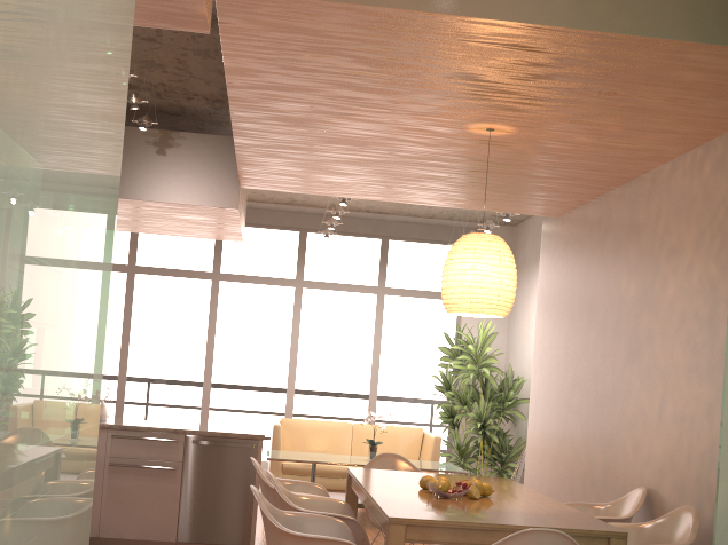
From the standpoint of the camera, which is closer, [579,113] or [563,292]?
[579,113]

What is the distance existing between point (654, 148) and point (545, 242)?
2.90m

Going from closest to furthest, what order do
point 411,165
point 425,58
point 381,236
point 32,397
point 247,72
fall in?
point 32,397
point 425,58
point 247,72
point 411,165
point 381,236

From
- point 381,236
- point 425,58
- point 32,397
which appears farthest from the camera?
point 381,236

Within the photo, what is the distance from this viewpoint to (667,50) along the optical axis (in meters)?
4.16

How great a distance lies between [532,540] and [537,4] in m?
2.07

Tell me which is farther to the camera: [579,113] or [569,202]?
[569,202]

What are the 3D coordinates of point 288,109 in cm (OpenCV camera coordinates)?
(-41, -88, 555)

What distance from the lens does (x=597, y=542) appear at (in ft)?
13.9

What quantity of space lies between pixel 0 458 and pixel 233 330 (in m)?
11.2

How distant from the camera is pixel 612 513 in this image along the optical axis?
6.00m

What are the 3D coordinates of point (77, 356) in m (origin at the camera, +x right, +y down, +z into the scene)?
(-0.46, 0.14, 1.62)

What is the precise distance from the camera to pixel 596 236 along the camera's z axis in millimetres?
7269

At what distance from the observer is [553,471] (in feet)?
25.4

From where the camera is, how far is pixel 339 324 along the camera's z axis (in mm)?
12488

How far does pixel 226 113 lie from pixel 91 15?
22.3 feet

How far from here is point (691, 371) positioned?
5.42 m

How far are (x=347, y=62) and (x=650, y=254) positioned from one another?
254 cm

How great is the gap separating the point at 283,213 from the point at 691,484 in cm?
794

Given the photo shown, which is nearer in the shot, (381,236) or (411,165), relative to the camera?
(411,165)

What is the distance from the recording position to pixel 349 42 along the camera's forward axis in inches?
172

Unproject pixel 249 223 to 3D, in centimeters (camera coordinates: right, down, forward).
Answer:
(-141, -59, 1249)

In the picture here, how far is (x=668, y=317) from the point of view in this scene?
5.81 metres
